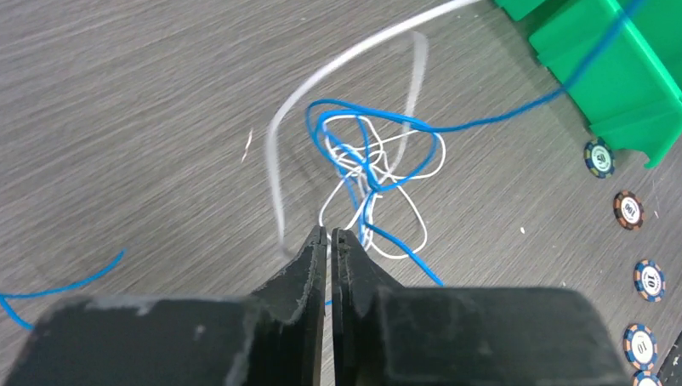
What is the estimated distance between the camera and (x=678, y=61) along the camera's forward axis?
37.4 centimetres

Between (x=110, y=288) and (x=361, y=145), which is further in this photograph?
(x=361, y=145)

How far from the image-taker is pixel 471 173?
31.2cm

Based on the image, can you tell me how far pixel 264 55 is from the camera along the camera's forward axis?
0.880 ft

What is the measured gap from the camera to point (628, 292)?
13.73 inches

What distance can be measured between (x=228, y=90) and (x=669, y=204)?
46.6cm

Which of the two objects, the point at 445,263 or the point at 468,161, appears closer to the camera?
the point at 445,263

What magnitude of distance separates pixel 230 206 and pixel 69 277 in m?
0.096

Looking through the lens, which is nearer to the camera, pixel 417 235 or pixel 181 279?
pixel 181 279

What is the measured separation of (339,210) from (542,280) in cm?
19.4

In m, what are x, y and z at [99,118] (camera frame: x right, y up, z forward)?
(-0.149, 0.046, 0.223)

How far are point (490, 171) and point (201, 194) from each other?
0.775 ft

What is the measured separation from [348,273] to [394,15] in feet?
0.935

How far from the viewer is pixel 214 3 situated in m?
0.263

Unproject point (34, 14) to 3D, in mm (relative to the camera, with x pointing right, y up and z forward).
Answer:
(-188, 110, 222)

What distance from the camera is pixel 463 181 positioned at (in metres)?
0.307

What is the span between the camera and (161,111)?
237mm

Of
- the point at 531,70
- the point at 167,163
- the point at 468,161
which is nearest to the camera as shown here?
the point at 167,163

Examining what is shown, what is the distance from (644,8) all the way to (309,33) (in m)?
0.345

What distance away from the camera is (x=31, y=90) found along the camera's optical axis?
0.214m

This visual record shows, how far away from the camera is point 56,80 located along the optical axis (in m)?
0.219

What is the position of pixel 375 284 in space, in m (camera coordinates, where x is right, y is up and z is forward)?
(0.008, -0.022, 0.087)

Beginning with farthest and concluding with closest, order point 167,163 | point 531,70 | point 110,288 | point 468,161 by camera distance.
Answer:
point 531,70
point 468,161
point 167,163
point 110,288
